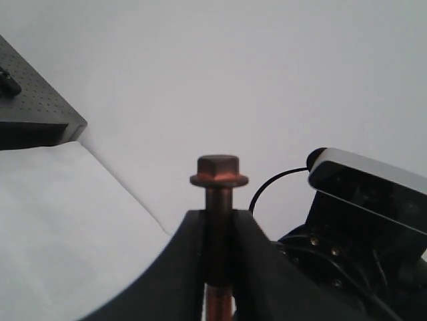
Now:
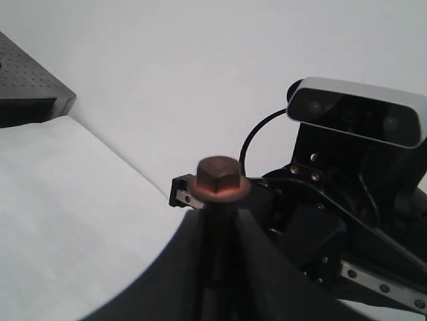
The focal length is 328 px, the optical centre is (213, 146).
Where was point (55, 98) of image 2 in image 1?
[66, 124]
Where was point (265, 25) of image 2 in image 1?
[275, 74]
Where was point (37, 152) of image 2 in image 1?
[43, 175]
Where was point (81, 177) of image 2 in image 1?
[83, 204]
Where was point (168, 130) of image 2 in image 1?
[173, 163]
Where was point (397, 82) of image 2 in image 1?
[397, 138]
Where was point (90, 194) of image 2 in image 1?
[90, 222]
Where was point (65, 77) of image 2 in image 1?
[79, 104]
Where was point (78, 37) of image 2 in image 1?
[96, 69]
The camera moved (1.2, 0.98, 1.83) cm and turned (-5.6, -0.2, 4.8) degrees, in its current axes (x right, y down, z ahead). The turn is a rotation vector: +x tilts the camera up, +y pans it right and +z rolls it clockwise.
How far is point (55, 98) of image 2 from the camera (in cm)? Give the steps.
Match in image 1: (66, 124)
Lens distortion: small
With the camera's turn undone = (66, 124) rotated by (5.6, 0.2, -4.8) degrees = (63, 104)
Disparity in x = 63 - 55 = 8 px, too small to triangulate
Depth by eye: about 72.8 cm
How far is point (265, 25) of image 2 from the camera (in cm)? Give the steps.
Match in image 1: (275, 74)
Lens distortion: small
With the camera's turn undone = (275, 74) rotated by (5.6, 0.2, -4.8) degrees = (270, 34)
Disparity in y = 34 - 25 = 9 px, too small to triangulate
Depth by eye: about 62.2 cm
